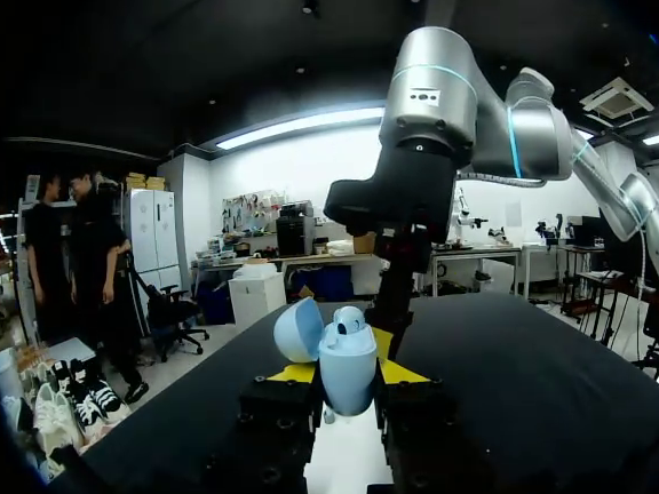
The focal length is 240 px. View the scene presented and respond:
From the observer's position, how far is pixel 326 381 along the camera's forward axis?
0.09 metres

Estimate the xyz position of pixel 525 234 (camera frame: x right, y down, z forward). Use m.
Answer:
(2.517, -0.219, 2.372)

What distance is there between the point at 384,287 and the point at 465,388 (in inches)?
7.36

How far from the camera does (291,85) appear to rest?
9.006 ft

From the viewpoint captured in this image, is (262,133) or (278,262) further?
(262,133)

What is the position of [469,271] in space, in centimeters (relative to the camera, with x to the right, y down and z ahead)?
(181.6, 29.5, 275.7)

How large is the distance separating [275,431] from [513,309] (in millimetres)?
577

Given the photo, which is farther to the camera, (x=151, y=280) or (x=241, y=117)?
(x=241, y=117)

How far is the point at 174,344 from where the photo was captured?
2.11 m

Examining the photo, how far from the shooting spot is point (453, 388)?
0.744 feet

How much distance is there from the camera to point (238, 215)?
3.50 meters

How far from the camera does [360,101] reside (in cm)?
257.2

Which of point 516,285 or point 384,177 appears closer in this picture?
point 384,177

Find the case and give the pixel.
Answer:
(347, 368)

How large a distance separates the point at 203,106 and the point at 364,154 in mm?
2693

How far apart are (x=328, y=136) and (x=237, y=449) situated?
3.55 m

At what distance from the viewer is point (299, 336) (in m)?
0.09

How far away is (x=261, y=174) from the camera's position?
3441 millimetres
